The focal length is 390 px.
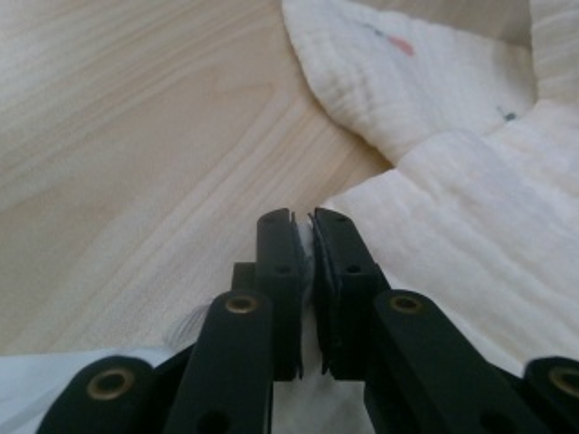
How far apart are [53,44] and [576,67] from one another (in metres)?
0.220

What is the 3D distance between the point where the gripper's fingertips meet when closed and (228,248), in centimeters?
2.3

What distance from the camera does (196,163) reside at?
132 millimetres

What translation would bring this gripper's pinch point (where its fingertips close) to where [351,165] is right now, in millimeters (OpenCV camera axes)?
(20, -25, 33)

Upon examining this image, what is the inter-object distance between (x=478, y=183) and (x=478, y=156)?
0.054 ft

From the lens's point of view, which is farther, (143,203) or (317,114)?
(317,114)

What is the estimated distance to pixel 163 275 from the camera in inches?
4.35

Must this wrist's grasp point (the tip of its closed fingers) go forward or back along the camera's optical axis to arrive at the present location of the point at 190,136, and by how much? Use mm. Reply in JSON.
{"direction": "forward", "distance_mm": 24}

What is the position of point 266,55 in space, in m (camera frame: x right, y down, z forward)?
(-0.010, -0.070, 0.168)

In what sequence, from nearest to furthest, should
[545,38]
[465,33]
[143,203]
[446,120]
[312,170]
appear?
[143,203], [312,170], [446,120], [545,38], [465,33]

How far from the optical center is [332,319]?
0.078m

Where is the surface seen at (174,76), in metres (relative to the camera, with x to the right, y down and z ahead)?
(-0.045, -0.054, 0.149)

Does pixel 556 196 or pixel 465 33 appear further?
pixel 465 33

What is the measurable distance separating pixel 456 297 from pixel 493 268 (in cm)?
1.5

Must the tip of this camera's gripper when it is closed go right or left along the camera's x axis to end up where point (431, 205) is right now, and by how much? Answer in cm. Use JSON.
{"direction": "right", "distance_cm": 4.0}

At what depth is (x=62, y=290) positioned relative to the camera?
0.101 metres

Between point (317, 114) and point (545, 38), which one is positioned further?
point (545, 38)

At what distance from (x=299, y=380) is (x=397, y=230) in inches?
1.98

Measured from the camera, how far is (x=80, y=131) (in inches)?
4.96

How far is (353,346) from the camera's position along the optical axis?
0.256 ft

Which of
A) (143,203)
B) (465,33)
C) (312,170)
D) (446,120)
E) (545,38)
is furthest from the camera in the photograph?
(465,33)

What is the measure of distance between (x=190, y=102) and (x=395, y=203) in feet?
0.271

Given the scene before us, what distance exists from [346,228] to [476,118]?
0.119 meters

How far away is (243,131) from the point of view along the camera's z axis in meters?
0.144

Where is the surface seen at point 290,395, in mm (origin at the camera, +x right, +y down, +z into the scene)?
(0, 39, 86)

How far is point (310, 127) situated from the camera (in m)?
0.153

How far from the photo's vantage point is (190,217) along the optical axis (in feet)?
0.399
